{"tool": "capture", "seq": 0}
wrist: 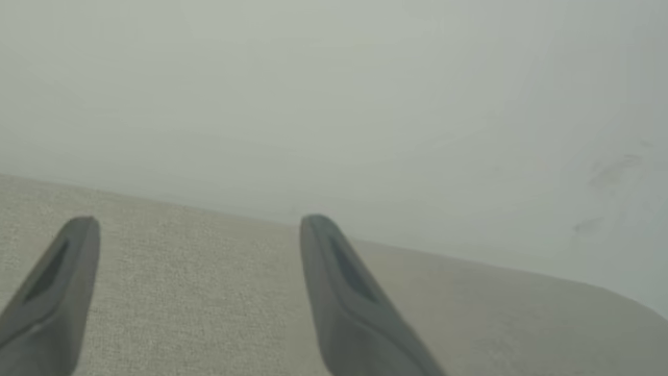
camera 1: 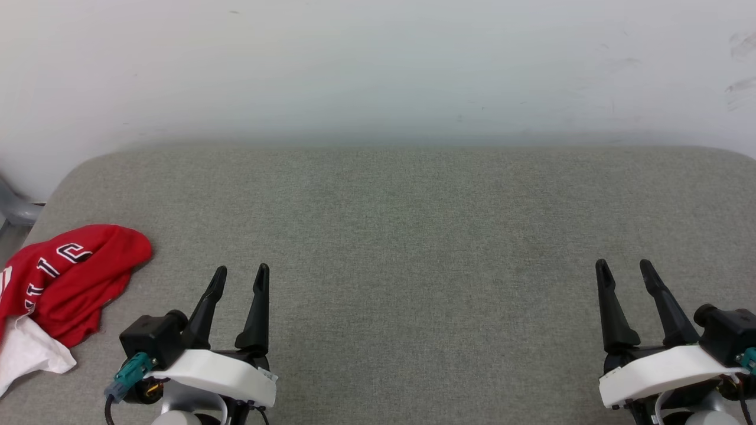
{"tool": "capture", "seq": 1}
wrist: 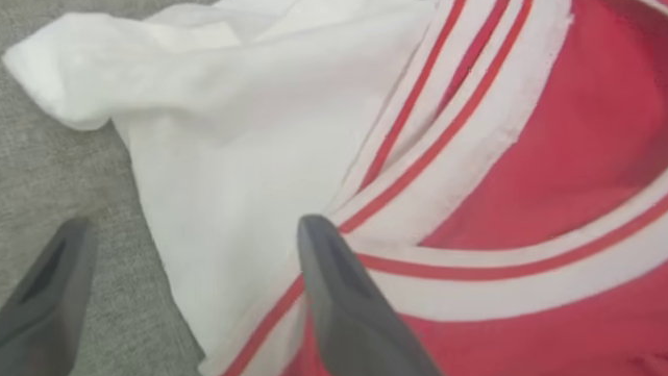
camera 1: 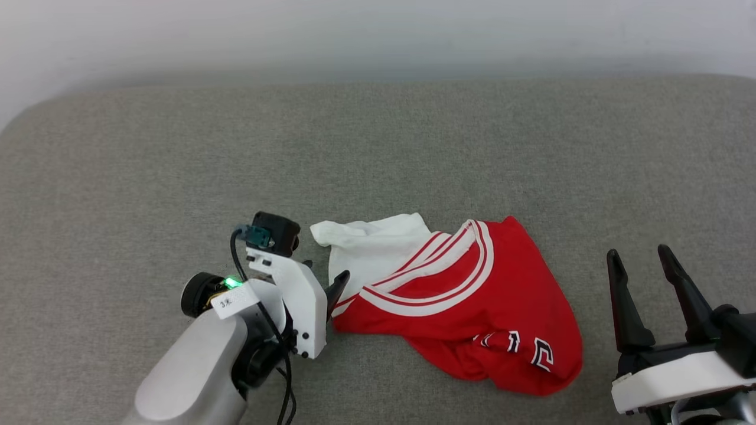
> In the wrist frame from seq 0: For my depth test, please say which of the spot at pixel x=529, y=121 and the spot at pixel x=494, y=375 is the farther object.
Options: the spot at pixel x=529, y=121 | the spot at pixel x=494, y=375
the spot at pixel x=529, y=121
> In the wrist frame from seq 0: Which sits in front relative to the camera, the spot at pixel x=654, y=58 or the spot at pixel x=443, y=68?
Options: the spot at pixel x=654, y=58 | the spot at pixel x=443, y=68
the spot at pixel x=443, y=68
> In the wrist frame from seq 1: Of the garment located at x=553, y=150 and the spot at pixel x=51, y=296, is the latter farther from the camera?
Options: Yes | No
No
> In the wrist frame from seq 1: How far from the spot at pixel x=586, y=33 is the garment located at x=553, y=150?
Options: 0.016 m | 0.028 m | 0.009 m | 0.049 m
0.049 m
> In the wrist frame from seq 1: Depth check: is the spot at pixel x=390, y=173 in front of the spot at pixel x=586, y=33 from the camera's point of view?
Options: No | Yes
Yes
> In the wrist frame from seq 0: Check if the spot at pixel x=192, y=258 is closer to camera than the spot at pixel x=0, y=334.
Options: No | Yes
No
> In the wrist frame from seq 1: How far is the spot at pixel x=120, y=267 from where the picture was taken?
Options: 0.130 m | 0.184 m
0.130 m
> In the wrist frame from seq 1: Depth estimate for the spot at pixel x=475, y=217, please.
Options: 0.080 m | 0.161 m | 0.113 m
0.161 m
